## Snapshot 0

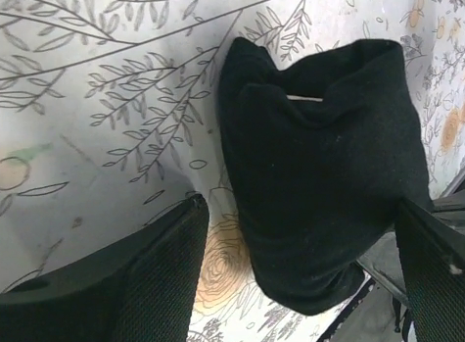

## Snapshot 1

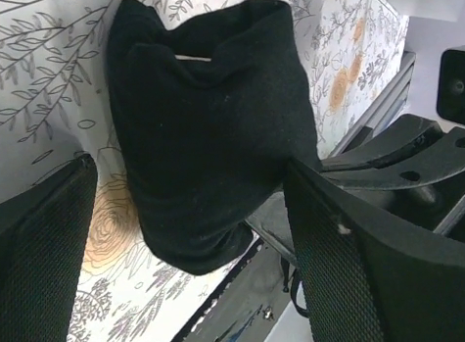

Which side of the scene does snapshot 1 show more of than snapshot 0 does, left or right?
right
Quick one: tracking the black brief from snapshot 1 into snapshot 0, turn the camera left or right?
right
